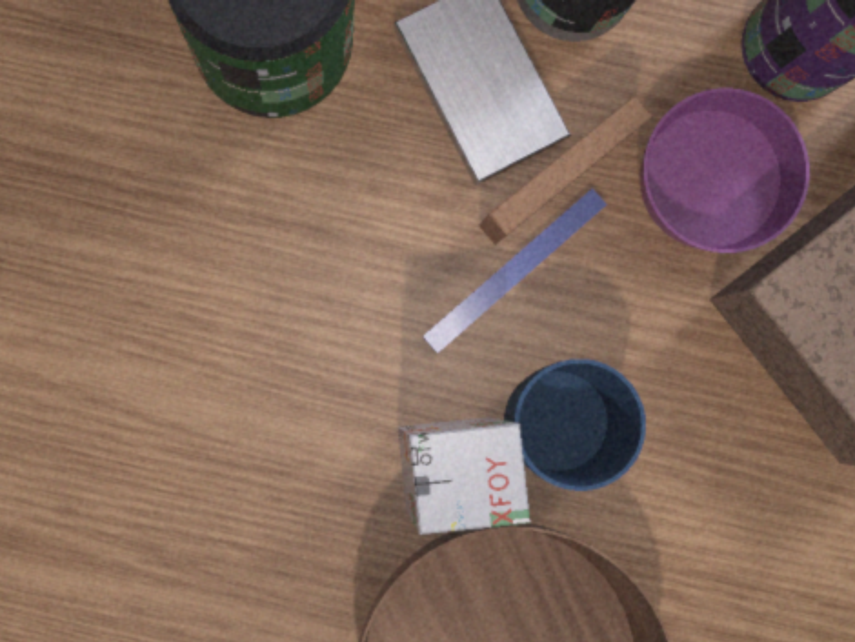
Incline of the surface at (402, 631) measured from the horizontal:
0°
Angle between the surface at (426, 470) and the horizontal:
0°
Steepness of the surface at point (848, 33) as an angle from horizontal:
90°
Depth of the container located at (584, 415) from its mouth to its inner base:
5.3 centimetres
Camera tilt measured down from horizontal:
85°
